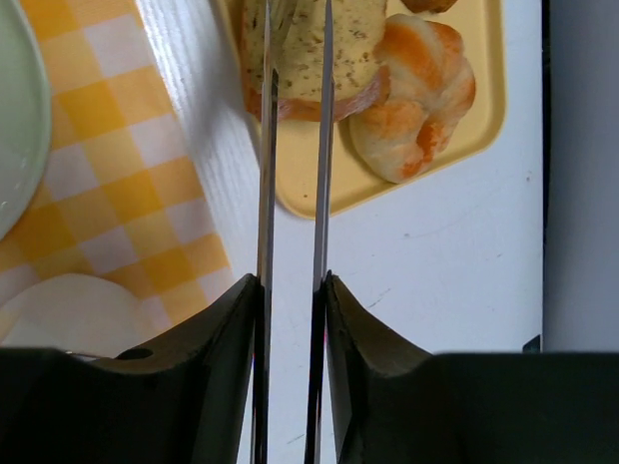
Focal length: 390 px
Q1. the depth at the bread roll @ [417, 105]?
a) 25.3cm
b) 75.5cm
c) 43.7cm
d) 14.7cm
A1. a)

Q2. Which is further into the scene, the point at [121, 218] or the yellow tray @ [299, 174]?
a) the yellow tray @ [299, 174]
b) the point at [121, 218]
A2. a)

Q3. How far away from the viewer does the seeded bread slice @ [299, 54] sit?
a) 12.7cm
b) 21.3cm
A3. b)

Q4. Tell me how far into the scene the point at [50, 243] sits, measured from the camera.
a) 14.8cm
b) 21.4cm
A4. b)

